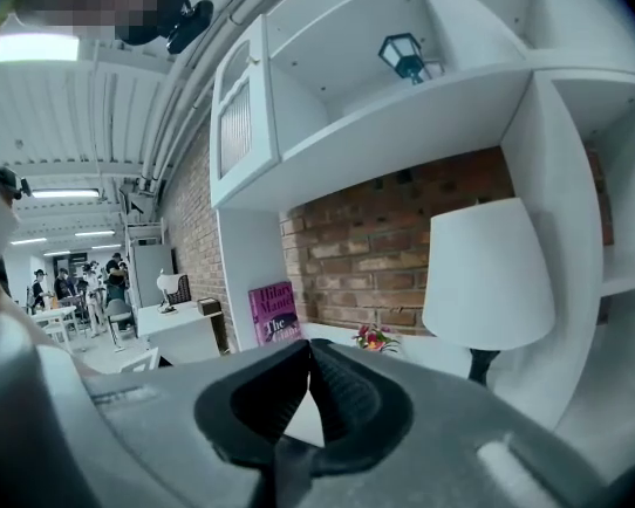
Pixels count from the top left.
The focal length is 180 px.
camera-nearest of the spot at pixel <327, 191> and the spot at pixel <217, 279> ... the spot at pixel <327, 191>
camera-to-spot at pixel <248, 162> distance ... 12.8 inches
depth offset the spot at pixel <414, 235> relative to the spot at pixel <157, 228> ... -74.4 inches
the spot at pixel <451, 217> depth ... 8.1 inches
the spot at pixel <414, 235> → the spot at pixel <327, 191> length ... 10.9 inches
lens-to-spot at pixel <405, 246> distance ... 18.6 inches
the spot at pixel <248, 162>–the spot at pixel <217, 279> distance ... 45.4 inches
